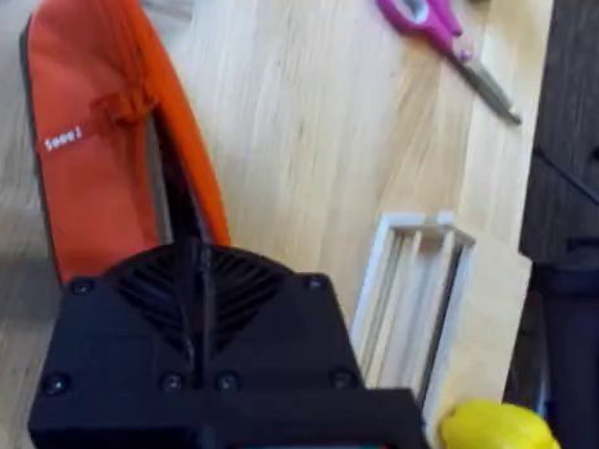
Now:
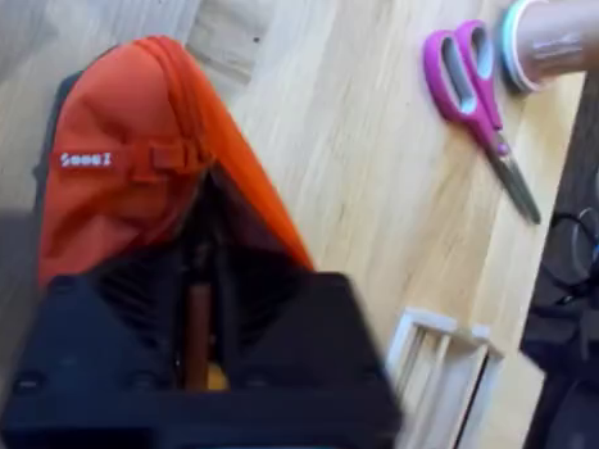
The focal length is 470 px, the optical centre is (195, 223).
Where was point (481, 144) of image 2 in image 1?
[443, 51]
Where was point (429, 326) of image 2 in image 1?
[402, 226]
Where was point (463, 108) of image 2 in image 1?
[417, 18]
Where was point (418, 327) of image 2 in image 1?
[395, 230]
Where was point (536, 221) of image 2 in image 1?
[518, 122]
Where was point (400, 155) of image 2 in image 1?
[356, 71]
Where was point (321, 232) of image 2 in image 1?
[283, 149]
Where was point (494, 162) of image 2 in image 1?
[460, 67]
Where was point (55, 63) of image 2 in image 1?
[11, 23]
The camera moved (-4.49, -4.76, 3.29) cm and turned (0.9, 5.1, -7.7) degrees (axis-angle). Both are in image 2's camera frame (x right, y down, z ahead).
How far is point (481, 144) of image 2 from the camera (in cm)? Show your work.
Same point in image 1: (443, 51)
Lens distortion: small
Without the rotation = (443, 51) rotated by (-0.9, -5.1, 7.7) degrees = (410, 97)
Disparity in x = 410 − 481 = -71 px
Pixels from centre = 410 − 195 = 215 px
Depth = (focal length × move right − pixels from centre × move ahead) / disparity = (470 × (-4.49) − 215 × 3.29) / (-71) = (-2110.3 − 707.35) / (-71) = -2817.65 / (-71) = 39.7 cm
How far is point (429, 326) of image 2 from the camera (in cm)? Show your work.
Same point in image 1: (402, 226)
Lens distortion: small
Without the rotation = (402, 226) rotated by (-0.9, -5.1, 7.7) degrees = (351, 257)
Disparity in x = 351 − 429 = -78 px
Pixels from centre = 351 − 195 = 156 px
Depth = (focal length × move right − pixels from centre × move ahead) / disparity = (470 × (-4.49) − 156 × 3.29) / (-78) = (-2110.3 − 513.24) / (-78) = -2623.54 / (-78) = 33.6 cm
